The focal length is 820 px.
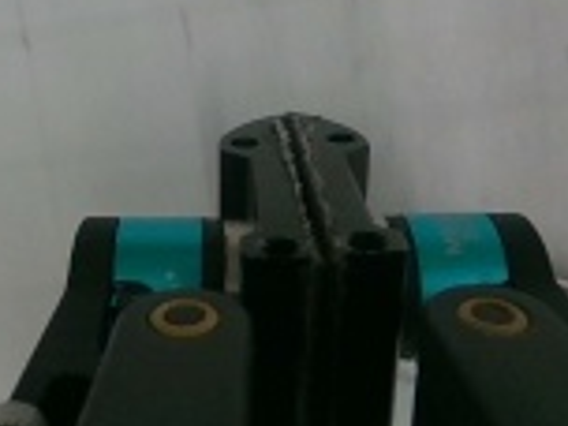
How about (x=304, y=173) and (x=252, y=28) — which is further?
(x=252, y=28)

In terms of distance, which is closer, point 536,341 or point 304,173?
point 536,341

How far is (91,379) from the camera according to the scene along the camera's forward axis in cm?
6.8

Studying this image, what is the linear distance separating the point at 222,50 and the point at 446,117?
33mm

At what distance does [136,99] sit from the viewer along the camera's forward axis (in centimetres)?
11.6

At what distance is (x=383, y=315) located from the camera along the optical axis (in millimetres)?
75

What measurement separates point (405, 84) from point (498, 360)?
0.058 m

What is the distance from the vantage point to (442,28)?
0.368 ft

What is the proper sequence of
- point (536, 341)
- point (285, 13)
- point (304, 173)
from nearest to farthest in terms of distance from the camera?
point (536, 341)
point (304, 173)
point (285, 13)

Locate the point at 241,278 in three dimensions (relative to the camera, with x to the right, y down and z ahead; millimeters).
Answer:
(-4, 6, 73)

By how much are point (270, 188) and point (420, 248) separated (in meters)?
0.017

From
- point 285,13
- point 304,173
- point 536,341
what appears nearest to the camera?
point 536,341

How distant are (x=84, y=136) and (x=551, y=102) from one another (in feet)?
0.216

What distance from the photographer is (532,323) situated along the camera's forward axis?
2.69 inches

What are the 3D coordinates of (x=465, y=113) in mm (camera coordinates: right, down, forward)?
(25, -14, 115)

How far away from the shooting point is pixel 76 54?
115 millimetres

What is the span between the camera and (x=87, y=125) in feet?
0.385

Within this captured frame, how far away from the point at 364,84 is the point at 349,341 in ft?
0.161

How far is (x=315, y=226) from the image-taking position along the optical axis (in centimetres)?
8.1

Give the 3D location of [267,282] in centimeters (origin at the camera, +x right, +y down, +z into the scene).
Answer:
(-0.2, 0.6, 7.3)

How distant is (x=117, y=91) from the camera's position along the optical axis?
116 millimetres

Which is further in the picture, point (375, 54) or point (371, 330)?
point (375, 54)
